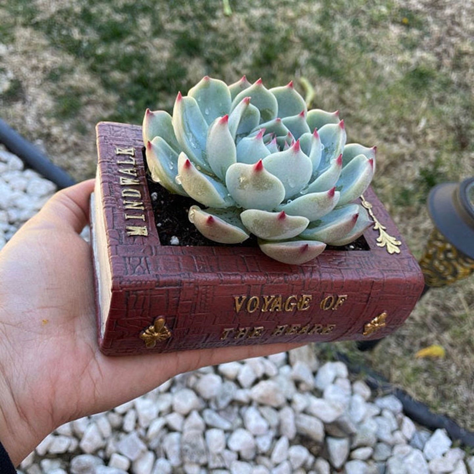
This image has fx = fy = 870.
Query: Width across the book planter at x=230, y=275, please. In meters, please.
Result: About 0.148 meters, judging by the image.
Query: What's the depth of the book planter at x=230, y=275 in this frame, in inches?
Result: Estimated at 14.7 inches.
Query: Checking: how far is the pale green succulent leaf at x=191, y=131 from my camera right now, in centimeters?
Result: Close to 38.8 centimeters.
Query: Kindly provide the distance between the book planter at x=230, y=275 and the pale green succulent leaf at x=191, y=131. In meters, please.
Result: They're about 0.068 meters apart.
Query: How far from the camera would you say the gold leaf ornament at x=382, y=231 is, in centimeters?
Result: The gold leaf ornament at x=382, y=231 sits about 42.8 centimeters away.
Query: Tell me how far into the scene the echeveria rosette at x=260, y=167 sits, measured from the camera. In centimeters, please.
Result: Estimated at 35.3 centimeters.
